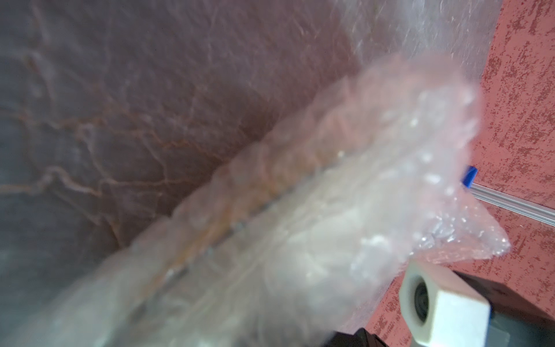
Which is closer to where the photo was taken from, the spot at (216, 18) or the spot at (363, 330)? the spot at (216, 18)
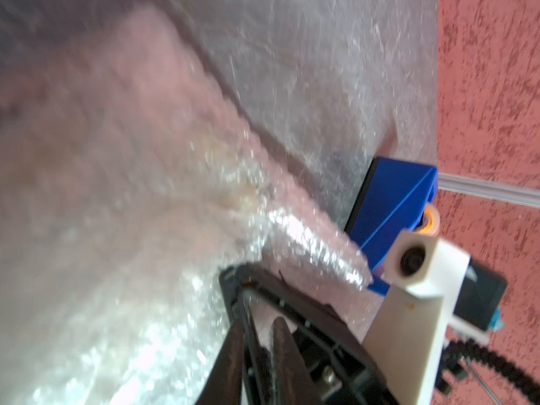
Which is closer to where the photo was taken from, the spot at (474, 287) or the spot at (487, 157)? the spot at (474, 287)
